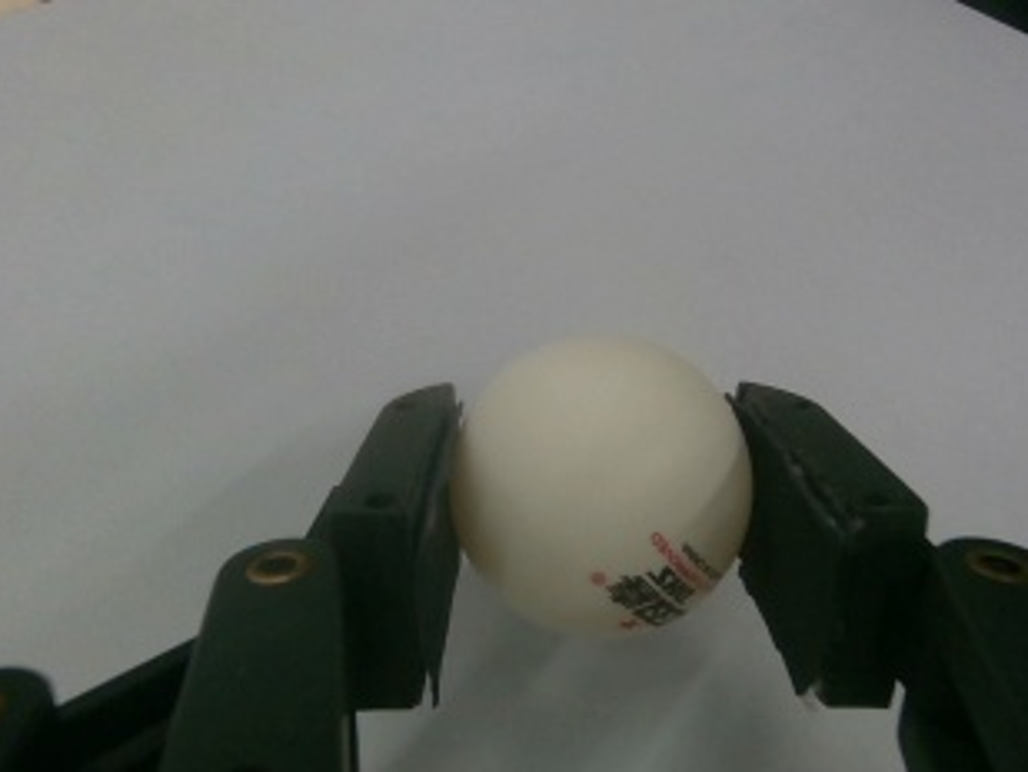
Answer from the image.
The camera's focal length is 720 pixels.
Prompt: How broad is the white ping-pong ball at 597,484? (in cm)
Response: 3.1 cm

